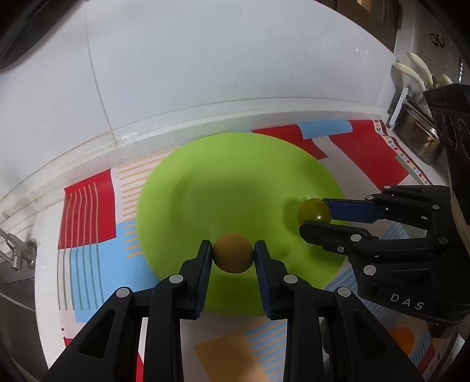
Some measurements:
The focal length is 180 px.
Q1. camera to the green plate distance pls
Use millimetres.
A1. The camera is 198 mm from the green plate.

